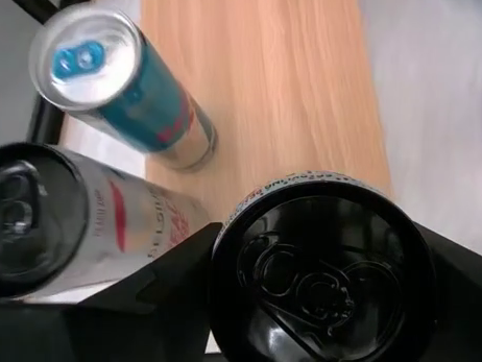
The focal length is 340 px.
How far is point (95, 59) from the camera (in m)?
0.147
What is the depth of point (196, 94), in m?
0.287
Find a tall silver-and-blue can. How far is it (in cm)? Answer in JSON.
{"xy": [100, 74], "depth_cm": 14.6}
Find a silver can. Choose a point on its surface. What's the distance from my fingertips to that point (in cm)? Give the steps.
Where the fingertips would meet: pixel (303, 237), depth ≈ 11.0 cm
Silver can: pixel (56, 224), depth ≈ 11.2 cm
Forward = object depth - fingertip depth = 11.2 - 11.0 = 0.2 cm
Right of the fingertips ≈ -8.2 cm
Down from the fingertips ≈ -0.3 cm
Total distance = √(forward² + right² + down²) = √(0.2² + (-8.2)² + (-0.3)²) = 8.2 cm
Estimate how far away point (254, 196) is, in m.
0.080
